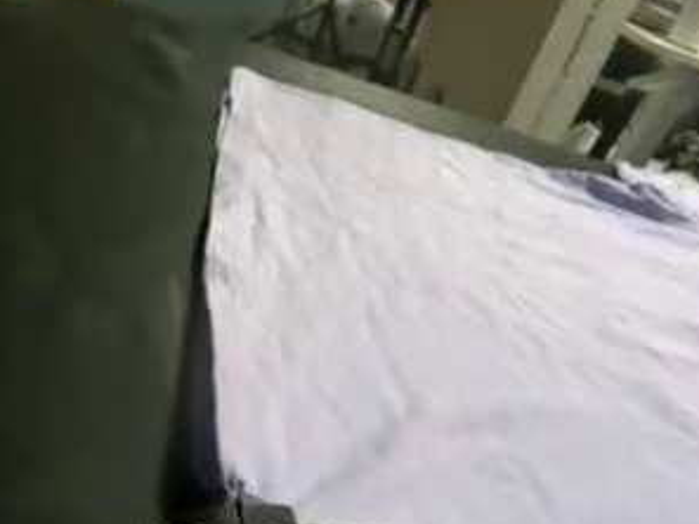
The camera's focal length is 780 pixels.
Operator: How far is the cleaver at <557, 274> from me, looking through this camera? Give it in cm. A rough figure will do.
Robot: No cleaver in view, so I can't say.
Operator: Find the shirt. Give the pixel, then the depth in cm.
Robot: <584, 390>, 38 cm
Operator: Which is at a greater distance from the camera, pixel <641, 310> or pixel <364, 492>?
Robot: Pixel <641, 310> is deeper.
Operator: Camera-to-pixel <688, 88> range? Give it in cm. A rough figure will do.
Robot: Pixel <688, 88> sits about 159 cm away.
